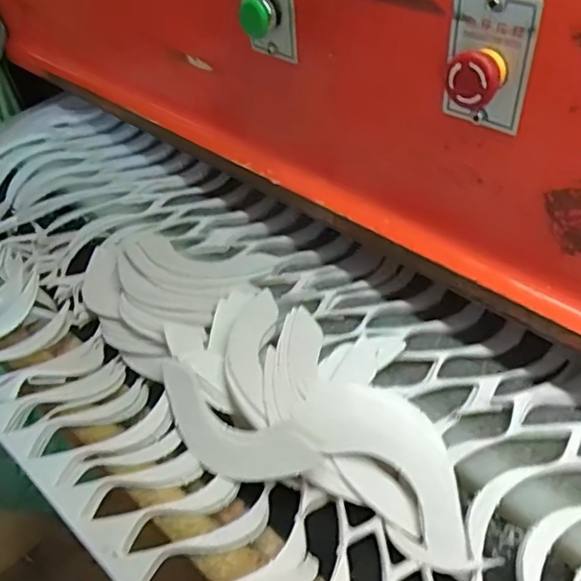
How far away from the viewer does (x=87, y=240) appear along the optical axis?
71.9 centimetres

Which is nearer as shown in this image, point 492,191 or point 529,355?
point 492,191

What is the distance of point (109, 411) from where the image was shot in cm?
52.5

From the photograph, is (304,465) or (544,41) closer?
(544,41)

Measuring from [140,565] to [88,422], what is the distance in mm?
138

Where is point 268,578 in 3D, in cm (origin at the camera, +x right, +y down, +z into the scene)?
(-1.6, 20.4, 41.2)

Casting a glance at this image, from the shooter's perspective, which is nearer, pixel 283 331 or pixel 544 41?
pixel 544 41

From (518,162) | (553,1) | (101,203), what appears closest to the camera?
(553,1)

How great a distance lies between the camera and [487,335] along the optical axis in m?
0.586

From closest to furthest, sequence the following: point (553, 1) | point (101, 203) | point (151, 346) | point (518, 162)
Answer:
point (553, 1) < point (518, 162) < point (151, 346) < point (101, 203)

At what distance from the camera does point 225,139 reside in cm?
69.9

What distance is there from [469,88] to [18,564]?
4.406 feet

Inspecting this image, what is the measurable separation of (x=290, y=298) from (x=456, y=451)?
22.5 cm

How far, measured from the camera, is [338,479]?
1.580 feet

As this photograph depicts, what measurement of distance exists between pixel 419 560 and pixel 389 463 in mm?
74

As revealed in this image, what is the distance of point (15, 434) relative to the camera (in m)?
0.508

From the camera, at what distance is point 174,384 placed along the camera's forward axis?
20.68 inches

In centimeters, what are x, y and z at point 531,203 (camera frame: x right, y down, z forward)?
(17.9, -6.4, 45.8)

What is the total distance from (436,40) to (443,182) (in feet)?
0.369

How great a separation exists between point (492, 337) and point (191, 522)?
32.2 cm

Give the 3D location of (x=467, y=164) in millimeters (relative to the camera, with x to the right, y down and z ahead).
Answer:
(136, -97, 474)

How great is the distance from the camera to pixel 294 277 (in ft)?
2.099

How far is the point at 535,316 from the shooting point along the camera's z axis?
492mm
